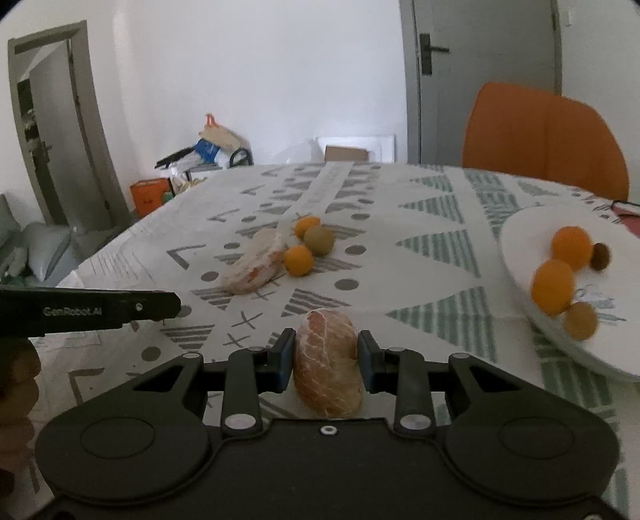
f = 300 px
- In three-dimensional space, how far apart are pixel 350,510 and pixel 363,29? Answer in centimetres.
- 174.8cm
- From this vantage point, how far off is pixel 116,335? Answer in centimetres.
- 19.9cm
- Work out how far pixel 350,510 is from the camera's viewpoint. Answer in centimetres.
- 3.4cm
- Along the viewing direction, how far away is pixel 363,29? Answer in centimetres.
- 121.4cm
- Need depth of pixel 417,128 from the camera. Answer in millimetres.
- 1456mm
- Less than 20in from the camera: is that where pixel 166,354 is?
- yes
